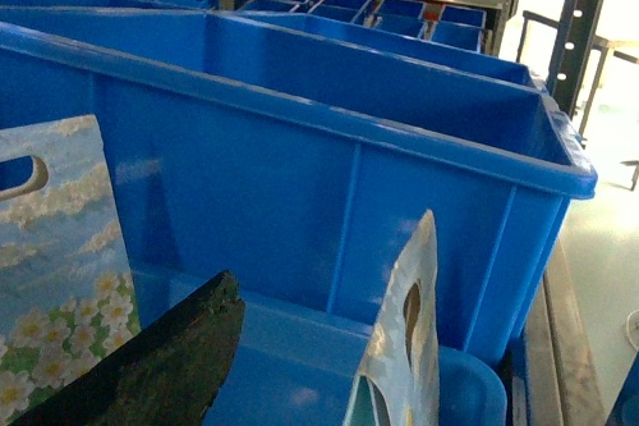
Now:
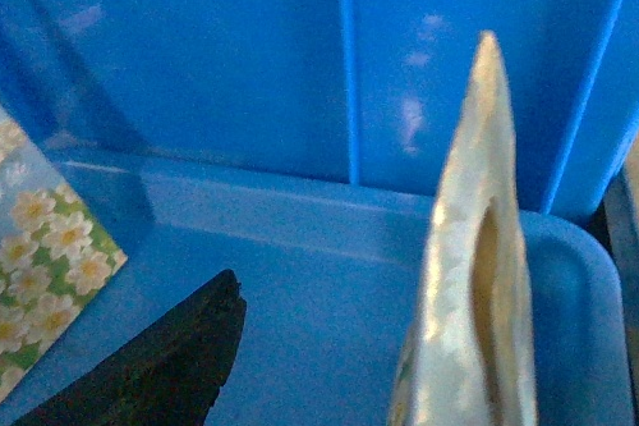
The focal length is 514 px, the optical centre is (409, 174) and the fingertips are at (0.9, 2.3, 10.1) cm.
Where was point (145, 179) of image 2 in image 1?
[172, 286]
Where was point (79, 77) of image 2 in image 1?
[156, 207]
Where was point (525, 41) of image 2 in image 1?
[455, 228]
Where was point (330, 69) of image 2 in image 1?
[331, 231]
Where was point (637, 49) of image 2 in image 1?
[520, 241]
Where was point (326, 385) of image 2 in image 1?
out of view
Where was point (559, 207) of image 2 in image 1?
[473, 348]
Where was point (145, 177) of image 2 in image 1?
[173, 284]
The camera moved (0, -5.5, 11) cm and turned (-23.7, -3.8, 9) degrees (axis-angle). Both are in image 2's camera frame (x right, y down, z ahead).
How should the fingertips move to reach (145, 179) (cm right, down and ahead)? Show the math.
Same point in image 1: (172, 286)
Lens distortion: small
Corrected for the turn = (172, 286) rotated by (23.7, 3.8, -9) degrees = (219, 103)
Parallax in y = 103 − 179 = -76 px
Pixels from centre = 103 − 174 = -71 px
Depth = (focal length × move down − pixels from centre × move ahead) ÷ parallax = (514 × (-5.5) − (-71) × 11) ÷ (-76) = (-2827 − (-781)) ÷ (-76) = -2046 ÷ (-76) = 26.9 cm
Right of the camera = (x − centre x) × depth ÷ focal length = (145 − 409) × 26.9 ÷ 514 = -13.8 cm
Down from the camera = (y − centre y) × depth ÷ focal length = (179 − 174) × 26.9 ÷ 514 = 0.3 cm
Offset = (right, down, depth) − fingertips = (-13.8, 0.3, 26.9) − (0.9, 2.3, 10.1) = (-14.7, -2.0, 16.8) cm
If I closed now, would that point be between the fingertips? no
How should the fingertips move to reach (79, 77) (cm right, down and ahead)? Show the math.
Same point in image 1: (156, 207)
Lens distortion: small
Corrected for the turn = (156, 207) rotated by (23.7, 3.8, -9) degrees = (178, 29)
Parallax in x = 178 − 79 = 99 px
Pixels from centre = 178 − 409 = -231 px
Depth = (focal length × move right − pixels from centre × move ahead) ÷ parallax = (514 × 0 − (-231) × 11) ÷ 99 = (0 − (-2541)) ÷ 99 = 2541 ÷ 99 = 25.7 cm
Right of the camera ≈ -16.7 cm
Down from the camera ≈ -4.9 cm
Offset = (right, down, depth) − fingertips = (-16.7, -4.9, 25.7) − (0.9, 2.3, 10.1) = (-17.6, -7.2, 15.6) cm
If I closed now, would that point be between the fingertips? no
